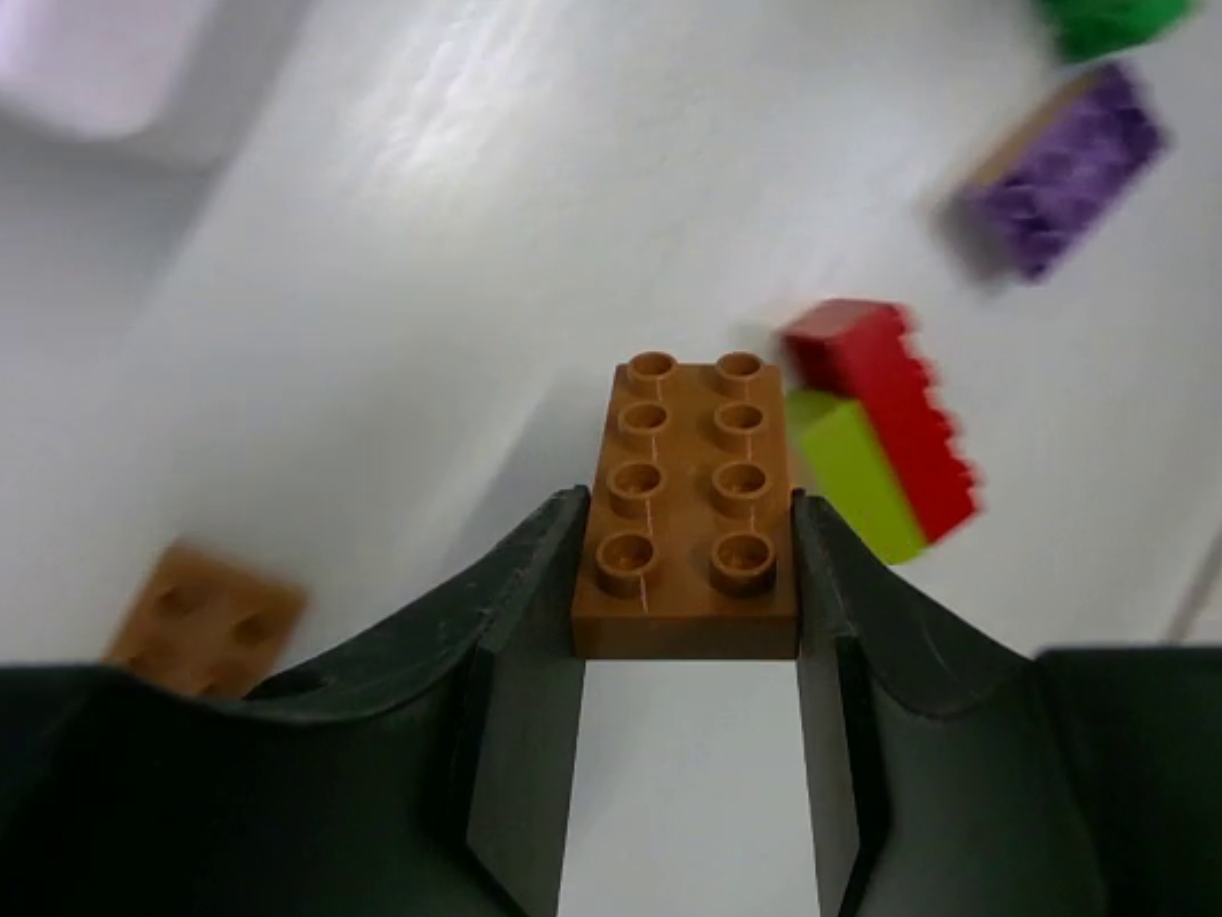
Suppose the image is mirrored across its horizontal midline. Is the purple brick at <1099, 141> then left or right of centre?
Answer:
Right
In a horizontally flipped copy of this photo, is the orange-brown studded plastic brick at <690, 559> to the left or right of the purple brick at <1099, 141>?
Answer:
Right
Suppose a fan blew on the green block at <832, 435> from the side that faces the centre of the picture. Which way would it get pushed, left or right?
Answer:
Right
